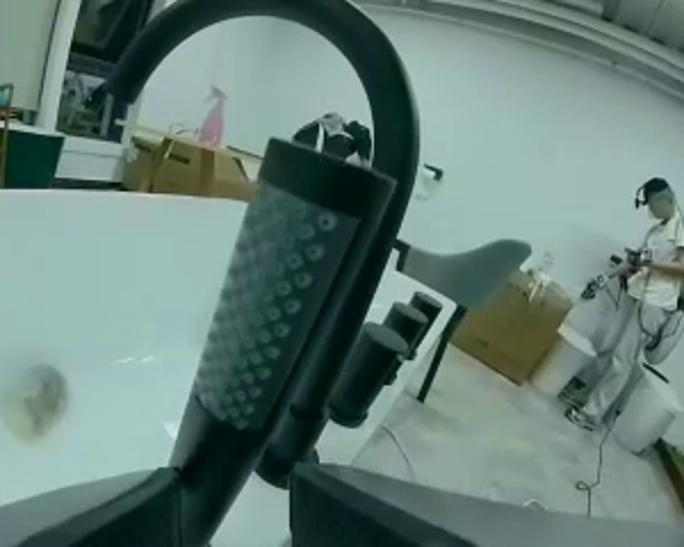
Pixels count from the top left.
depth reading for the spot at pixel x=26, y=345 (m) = 0.5
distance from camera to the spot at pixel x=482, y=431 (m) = 1.5
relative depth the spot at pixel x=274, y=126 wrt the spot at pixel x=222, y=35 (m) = 0.7
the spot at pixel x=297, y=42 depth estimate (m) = 3.5
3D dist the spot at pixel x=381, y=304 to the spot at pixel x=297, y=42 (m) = 3.7
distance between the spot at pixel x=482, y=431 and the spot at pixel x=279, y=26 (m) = 4.2
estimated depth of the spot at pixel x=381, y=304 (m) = 0.9
